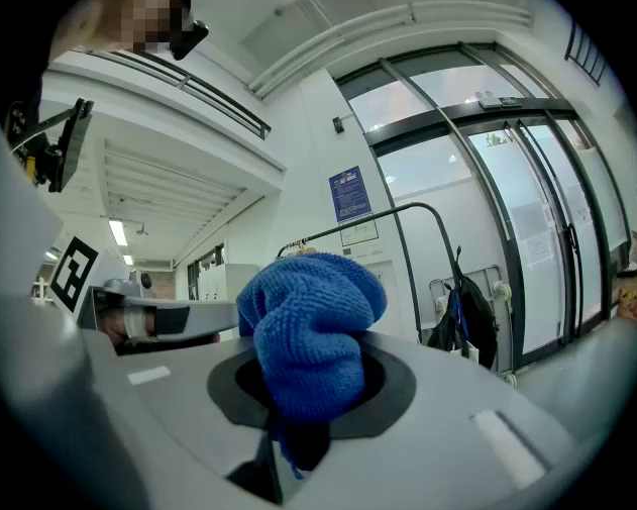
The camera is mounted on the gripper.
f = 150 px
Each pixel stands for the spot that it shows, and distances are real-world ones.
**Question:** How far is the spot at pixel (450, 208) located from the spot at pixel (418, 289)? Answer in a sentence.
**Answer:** Measured in 3D, the distance from the spot at pixel (450, 208) to the spot at pixel (418, 289) is 0.79 meters.

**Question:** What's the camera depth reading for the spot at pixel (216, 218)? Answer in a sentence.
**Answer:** Along the camera's viewing axis, the spot at pixel (216, 218) is 2.35 meters out.

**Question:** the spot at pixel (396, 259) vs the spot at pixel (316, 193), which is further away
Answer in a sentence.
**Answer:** Of the spot at pixel (396, 259) and the spot at pixel (316, 193), the more distant from the viewpoint is the spot at pixel (316, 193).

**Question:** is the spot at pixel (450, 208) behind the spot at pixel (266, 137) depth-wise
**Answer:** nope

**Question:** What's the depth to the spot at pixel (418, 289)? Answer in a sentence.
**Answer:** The distance from the camera to the spot at pixel (418, 289) comes out to 1.19 meters.

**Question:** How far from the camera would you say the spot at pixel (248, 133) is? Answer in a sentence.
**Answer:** The range from the camera to the spot at pixel (248, 133) is 1.22 meters.

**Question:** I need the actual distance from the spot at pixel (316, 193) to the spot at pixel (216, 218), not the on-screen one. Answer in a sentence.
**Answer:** The segment joining the spot at pixel (316, 193) and the spot at pixel (216, 218) has a length of 2.00 meters.

